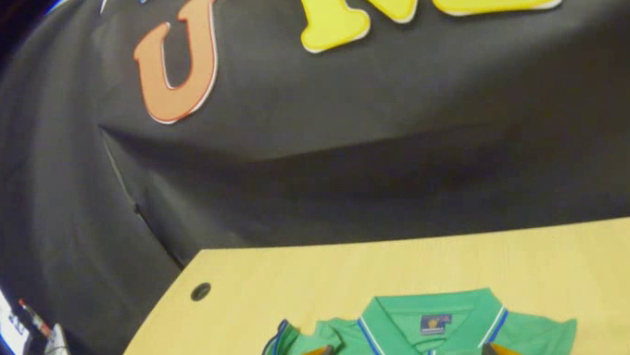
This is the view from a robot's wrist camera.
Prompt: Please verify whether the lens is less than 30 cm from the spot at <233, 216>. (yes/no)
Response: no

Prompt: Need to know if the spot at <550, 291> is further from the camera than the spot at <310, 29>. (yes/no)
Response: no

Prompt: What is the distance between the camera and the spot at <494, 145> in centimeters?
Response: Around 34.2 cm.

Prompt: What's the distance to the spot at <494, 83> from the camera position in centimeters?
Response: 29.9 cm, roughly.

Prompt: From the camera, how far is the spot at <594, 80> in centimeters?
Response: Its depth is about 22.2 cm.

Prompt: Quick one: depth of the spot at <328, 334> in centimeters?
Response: That's 30.3 cm.

